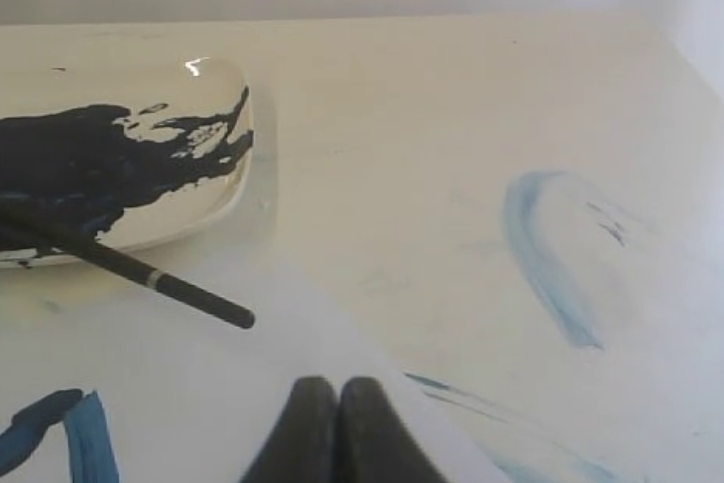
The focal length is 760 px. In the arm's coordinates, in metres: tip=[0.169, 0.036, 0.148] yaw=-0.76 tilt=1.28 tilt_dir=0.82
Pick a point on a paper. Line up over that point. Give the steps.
Paper: at (189, 389)
Spot straight below the gripper: below the picture
Error right in the picture ≈ -0.060 m
Error up in the picture ≈ 0.144 m
Picture right, in the arm's axes = (cos(yaw), sin(yaw)) = (cos(-0.76), sin(-0.76)) = (0.725, -0.689)
Picture up, in the arm's axes = (-sin(yaw), cos(yaw)) = (0.689, 0.725)
Move = error right × picture right + error up × picture up = -0.060 × (0.725, -0.689) + 0.144 × (0.689, 0.725) = (0.056, 0.146) m
Target = tip + move = (0.169, 0.036) + (0.056, 0.146) = (0.225, 0.182) m
Length of the move = √(0.056² + 0.146²) = 0.156 m
Lined up before the move (within 0.02 m)? 0.156 ≥ 0.02, so no
